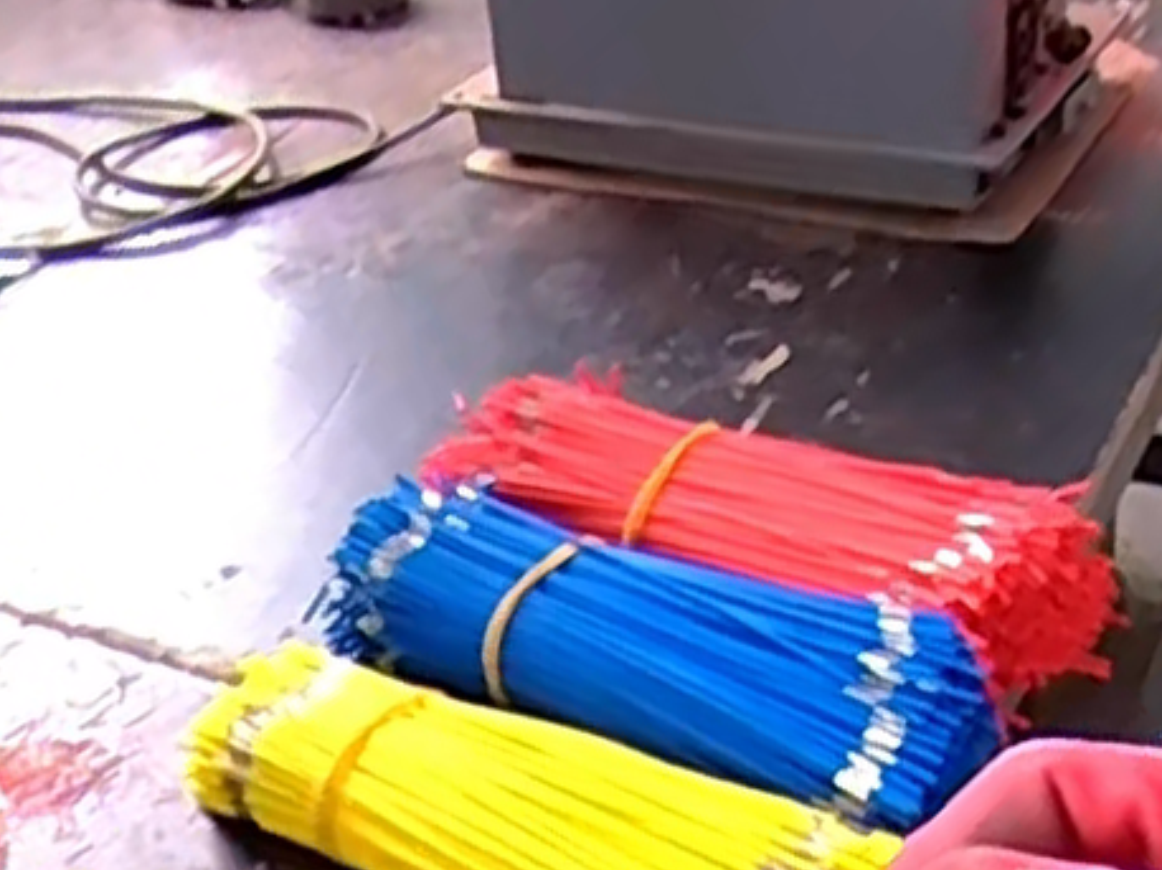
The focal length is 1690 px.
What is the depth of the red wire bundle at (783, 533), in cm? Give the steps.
Edges: (465, 406), (1110, 665)
Physical span ≈ 27.0 cm
Span in the image = sqrt((1110 - 465)^2 + (665 - 406)^2) = 695 px
Distance = focal length * physical span / span in the image = 1690 * 27.0 / 695 = 65.7 cm
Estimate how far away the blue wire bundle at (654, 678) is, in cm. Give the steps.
Edges: (337, 541), (996, 751)
Physical span ≈ 23.9 cm
Span in the image = sqrt((996 - 337)^2 + (751 - 541)^2) = 692 px
Distance = focal length * physical span / span in the image = 1690 * 23.9 / 692 = 58.4 cm
